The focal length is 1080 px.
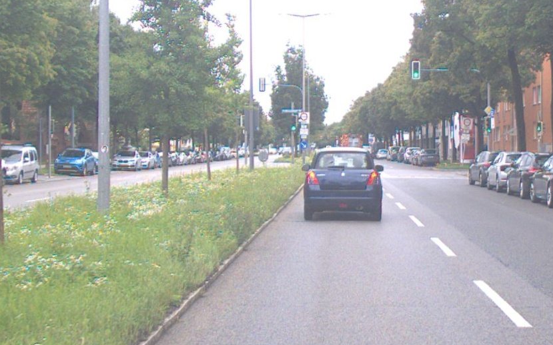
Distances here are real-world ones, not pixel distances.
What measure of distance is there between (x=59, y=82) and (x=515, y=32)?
38.9 meters

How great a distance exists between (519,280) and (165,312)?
523 centimetres

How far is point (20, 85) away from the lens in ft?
184

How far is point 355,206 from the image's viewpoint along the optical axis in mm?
21820

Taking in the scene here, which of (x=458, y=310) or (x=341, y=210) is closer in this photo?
(x=458, y=310)

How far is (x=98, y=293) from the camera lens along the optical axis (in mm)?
8538

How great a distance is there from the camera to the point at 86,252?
11.1m

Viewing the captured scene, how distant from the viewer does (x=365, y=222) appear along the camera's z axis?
22.4m

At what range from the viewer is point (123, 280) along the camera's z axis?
9218mm

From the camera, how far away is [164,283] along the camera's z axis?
932 centimetres

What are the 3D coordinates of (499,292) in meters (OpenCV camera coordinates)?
(2.46, 1.26, 11.74)

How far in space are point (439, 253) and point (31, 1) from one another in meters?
7.07

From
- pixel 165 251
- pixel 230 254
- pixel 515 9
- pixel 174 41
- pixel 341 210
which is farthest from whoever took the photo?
pixel 515 9

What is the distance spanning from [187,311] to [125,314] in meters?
1.85

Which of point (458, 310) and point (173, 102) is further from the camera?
point (173, 102)

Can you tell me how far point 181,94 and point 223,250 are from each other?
10.2 m

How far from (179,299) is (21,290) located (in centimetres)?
165

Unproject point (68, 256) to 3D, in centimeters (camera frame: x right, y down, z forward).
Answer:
(-196, 76, 1038)

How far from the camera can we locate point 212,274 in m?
12.0

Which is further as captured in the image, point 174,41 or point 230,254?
point 174,41

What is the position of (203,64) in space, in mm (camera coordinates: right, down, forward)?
(-1534, -2183, 23037)

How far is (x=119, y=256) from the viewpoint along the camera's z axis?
1111 cm

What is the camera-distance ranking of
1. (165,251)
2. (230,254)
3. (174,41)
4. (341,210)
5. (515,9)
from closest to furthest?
(165,251) → (230,254) → (341,210) → (174,41) → (515,9)
